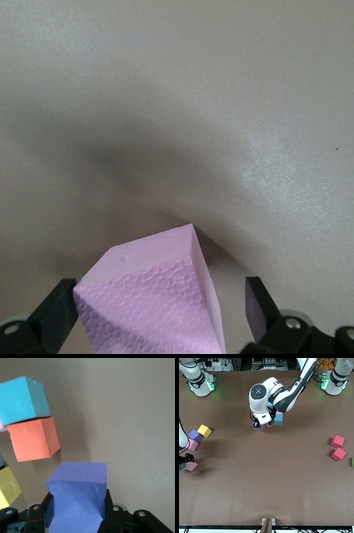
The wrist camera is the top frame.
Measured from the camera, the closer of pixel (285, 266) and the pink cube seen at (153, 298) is the pink cube seen at (153, 298).
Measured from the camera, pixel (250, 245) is 0.182 m away.
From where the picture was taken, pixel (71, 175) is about 0.191 m away.
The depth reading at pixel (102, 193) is 0.190 m.
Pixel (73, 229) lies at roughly 0.194 m from the camera.
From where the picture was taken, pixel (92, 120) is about 0.187 m away.
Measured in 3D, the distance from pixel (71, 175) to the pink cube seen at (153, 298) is 0.104 m.
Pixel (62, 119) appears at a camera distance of 0.189 m.
